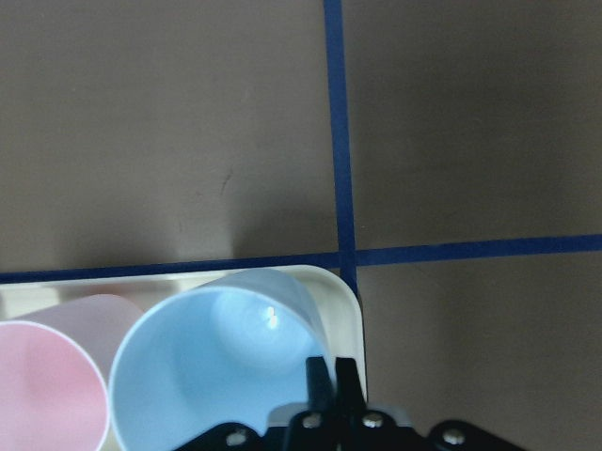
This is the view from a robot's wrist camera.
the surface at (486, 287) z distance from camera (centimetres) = 26.3
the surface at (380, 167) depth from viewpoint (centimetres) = 25.6
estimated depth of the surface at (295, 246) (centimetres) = 26.4
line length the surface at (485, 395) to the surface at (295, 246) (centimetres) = 15.1
